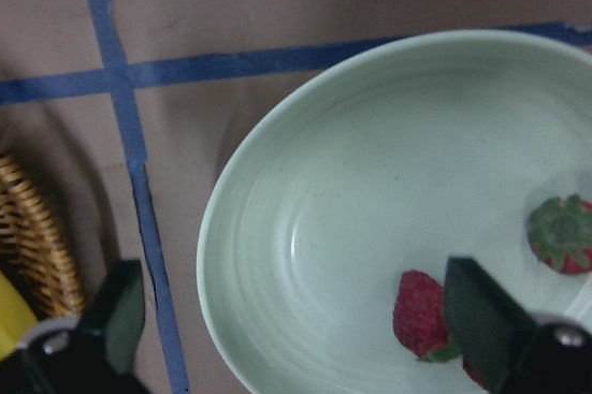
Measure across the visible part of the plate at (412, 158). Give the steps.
Physical span ≈ 13.3 cm
Edge pixels: (203, 221), (523, 221)
Span in pixels = 523 − 203 = 320 px
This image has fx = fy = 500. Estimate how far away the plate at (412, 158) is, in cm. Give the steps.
Depth = focal length × physical span / span in pixels = 500 × 13.3 / 320 = 20.8 cm
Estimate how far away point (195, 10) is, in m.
0.190
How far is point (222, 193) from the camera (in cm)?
19.2
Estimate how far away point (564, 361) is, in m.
0.094
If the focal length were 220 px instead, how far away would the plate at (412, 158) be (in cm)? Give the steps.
Depth = focal length × physical span / span in pixels = 220 × 13.3 / 320 = 9.1 cm
